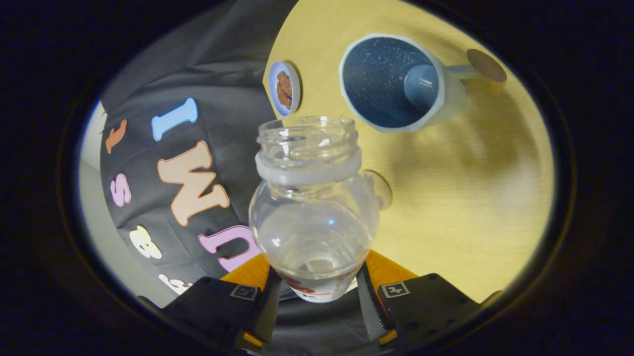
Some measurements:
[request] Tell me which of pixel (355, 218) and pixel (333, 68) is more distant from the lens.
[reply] pixel (333, 68)
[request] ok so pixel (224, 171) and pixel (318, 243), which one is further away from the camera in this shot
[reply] pixel (224, 171)
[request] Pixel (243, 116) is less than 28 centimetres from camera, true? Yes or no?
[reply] no
